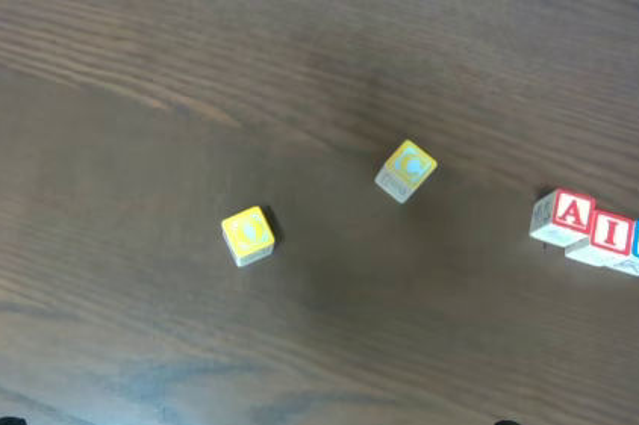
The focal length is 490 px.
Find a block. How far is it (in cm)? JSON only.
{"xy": [409, 167], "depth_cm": 36.2}
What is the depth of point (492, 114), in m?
0.408
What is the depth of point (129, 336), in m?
0.358
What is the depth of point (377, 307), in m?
0.369
